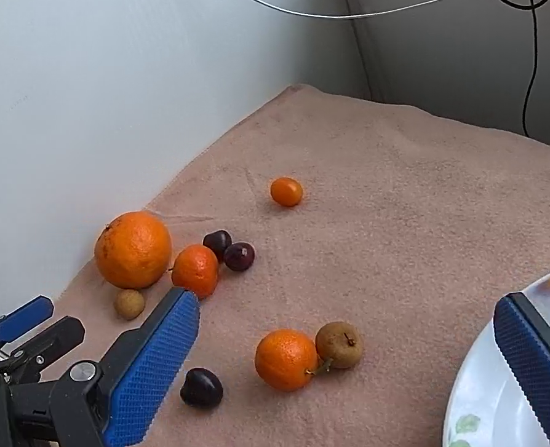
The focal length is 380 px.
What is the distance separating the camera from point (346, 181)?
0.319 meters

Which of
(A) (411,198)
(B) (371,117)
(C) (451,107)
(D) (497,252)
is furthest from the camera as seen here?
(C) (451,107)

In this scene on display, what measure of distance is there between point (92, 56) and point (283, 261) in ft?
0.830

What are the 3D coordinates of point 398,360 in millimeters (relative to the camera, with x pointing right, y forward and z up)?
(70, 206, -83)

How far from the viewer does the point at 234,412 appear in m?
0.223

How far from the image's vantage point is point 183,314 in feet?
0.350

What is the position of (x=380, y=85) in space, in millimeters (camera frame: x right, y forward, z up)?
(158, 539, 213)

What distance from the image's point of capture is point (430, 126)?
1.054 feet

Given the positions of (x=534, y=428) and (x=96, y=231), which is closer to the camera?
(x=534, y=428)

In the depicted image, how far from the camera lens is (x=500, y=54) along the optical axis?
34.4 cm

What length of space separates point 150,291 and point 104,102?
0.590 feet

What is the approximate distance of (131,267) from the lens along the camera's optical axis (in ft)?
0.992

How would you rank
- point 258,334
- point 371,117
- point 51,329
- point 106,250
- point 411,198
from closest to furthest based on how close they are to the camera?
point 51,329
point 258,334
point 411,198
point 106,250
point 371,117

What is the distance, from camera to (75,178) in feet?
1.095

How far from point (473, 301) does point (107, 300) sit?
1.019 feet

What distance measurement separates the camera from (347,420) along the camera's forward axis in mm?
192

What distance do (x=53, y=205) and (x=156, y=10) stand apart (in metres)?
0.212

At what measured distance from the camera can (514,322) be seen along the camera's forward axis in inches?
3.33

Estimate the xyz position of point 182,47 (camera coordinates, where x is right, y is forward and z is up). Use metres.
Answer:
(-0.102, 0.356, 0.177)

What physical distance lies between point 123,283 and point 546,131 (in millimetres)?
487

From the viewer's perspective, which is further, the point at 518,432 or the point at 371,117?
the point at 371,117

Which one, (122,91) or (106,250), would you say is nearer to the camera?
(106,250)

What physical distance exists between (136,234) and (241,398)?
0.161 metres
